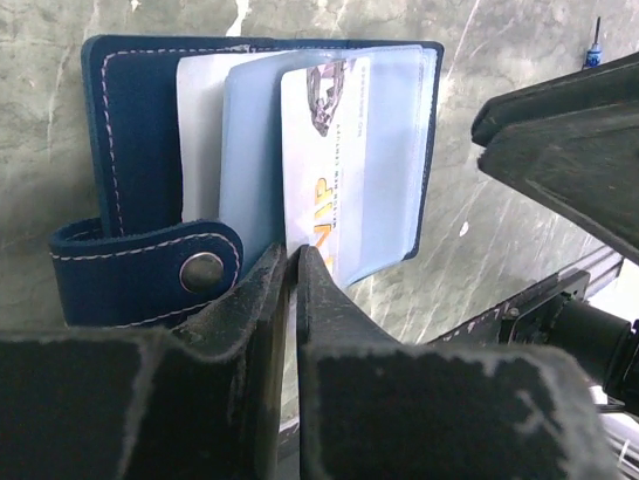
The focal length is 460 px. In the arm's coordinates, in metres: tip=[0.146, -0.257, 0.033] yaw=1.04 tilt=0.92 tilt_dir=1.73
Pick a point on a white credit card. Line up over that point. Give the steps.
White credit card: at (327, 96)
Going straight down, the gripper lands at: (265, 236)
Offset right in the picture ≈ 0.010 m
Offset up in the picture ≈ 0.051 m
Picture right, in the arm's axes = (cos(yaw), sin(yaw)) = (cos(1.04), sin(1.04)) = (0.506, 0.862)
Picture up, in the arm's axes = (-sin(yaw), cos(yaw)) = (-0.862, 0.506)
Move = offset right × picture right + offset up × picture up = 0.010 × (0.506, 0.862) + 0.051 × (-0.862, 0.506) = (-0.039, 0.034) m
Target = tip + move = (0.146, -0.257) + (-0.039, 0.034) = (0.107, -0.223) m
Length of the move = √((-0.039)² + 0.034²) = 0.052 m
Lined up to begin with (within 0.02 m)? 0.052 ≥ 0.02, so no
